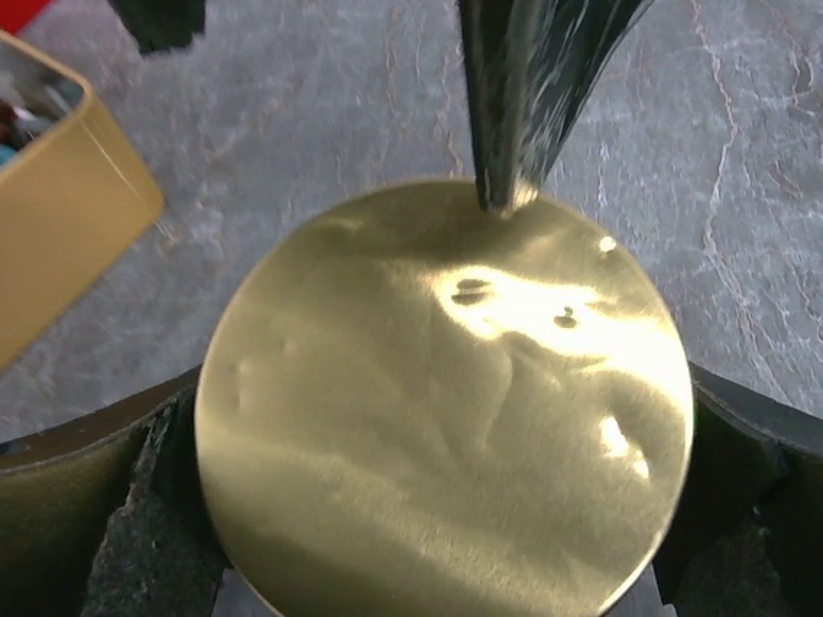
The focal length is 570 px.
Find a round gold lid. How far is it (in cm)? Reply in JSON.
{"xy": [444, 408], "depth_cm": 8.2}
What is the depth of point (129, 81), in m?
0.23
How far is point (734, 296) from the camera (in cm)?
18.4
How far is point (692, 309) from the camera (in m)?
0.18
